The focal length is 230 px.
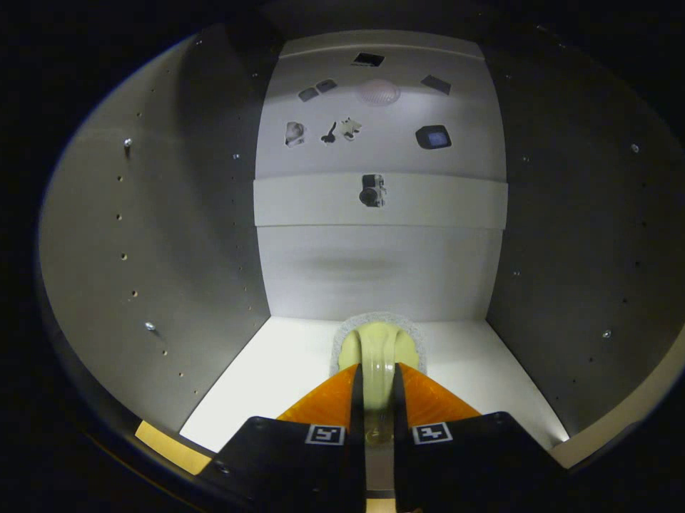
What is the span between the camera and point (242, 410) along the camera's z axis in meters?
0.168

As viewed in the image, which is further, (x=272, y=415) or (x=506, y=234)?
(x=506, y=234)

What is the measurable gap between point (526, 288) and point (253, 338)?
1.178ft

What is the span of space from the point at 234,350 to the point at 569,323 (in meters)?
0.365

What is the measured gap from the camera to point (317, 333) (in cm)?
30.5

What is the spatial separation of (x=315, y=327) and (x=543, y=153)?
0.386 metres

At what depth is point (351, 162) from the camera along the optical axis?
10.71 inches

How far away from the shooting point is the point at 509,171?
232 millimetres

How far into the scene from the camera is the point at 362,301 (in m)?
0.321

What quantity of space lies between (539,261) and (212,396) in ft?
1.293

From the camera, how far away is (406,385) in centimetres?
10.3

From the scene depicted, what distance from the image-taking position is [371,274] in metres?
0.306

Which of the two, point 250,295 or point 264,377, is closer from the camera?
point 264,377

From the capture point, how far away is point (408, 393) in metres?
0.094

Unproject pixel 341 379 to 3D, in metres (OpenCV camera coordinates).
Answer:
(-0.003, 0.079, 0.115)

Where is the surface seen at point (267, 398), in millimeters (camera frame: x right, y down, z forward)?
(-84, 162, 187)

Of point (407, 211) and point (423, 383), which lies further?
point (407, 211)

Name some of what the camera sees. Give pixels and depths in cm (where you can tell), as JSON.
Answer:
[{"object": "white cabinet floor", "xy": [274, 377], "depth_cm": 21.9}, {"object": "open cabinet", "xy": [152, 234]}, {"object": "shelf-like band", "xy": [315, 203]}, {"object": "white back wall", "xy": [380, 271], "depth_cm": 30.3}]
